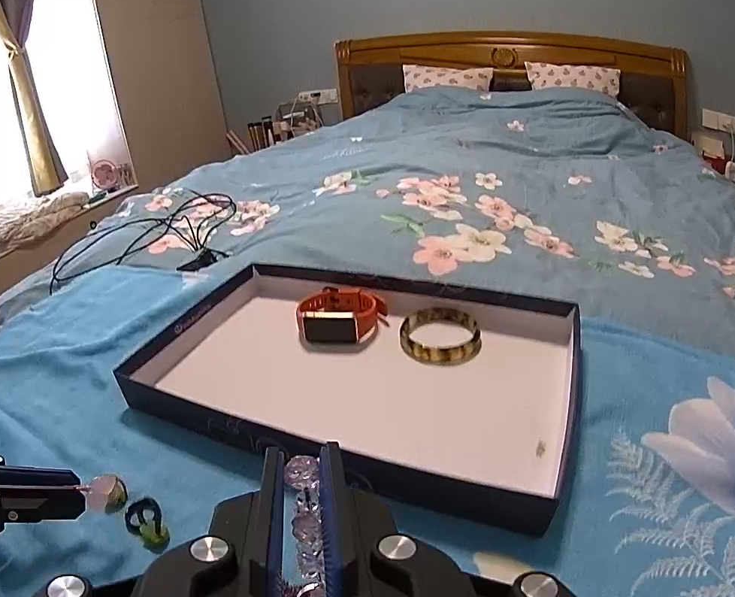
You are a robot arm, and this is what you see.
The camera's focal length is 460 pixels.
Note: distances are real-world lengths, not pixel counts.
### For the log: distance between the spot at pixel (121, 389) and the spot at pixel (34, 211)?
216.3cm

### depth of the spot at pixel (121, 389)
29.7cm

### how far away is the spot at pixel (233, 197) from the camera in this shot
114.9cm

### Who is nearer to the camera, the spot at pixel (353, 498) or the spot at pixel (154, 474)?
The spot at pixel (353, 498)

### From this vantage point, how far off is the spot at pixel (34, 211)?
182.1cm

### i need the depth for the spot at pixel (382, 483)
22.2cm

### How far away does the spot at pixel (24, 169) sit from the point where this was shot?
200.3cm

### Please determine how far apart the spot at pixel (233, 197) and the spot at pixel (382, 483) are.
105.6cm

